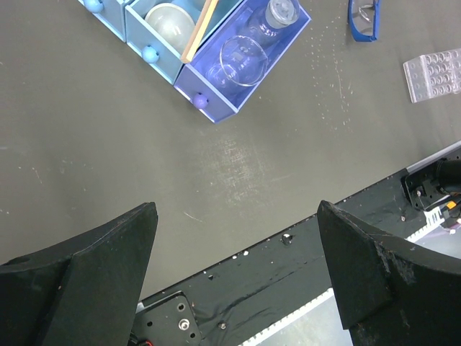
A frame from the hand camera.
Question: The tan stick seen at (191, 48) is on the left or the right of the end effector? Answer in a sentence.
Answer: That's left.

Question: Still short of the tan stick seen at (191, 48) after the jaws advance 40 cm straight ahead? (Y/N)
Answer: N

Question: sideways offset the pale round dish seen at (168, 19) vs gripper
A rough figure will do. Tell me briefly.
Answer: Maybe 8 cm left.

Question: Looking down the gripper's axis, how far ahead of the tips is the blue drawer box seen at (146, 42)? A rough figure will do. Tell me briefly.
Answer: About 22 cm.

Question: Which way must you shift to be aligned with the blue organizer seen at (109, 11): left or right? Answer in a sentence.
Answer: For the blue organizer seen at (109, 11), it's left.

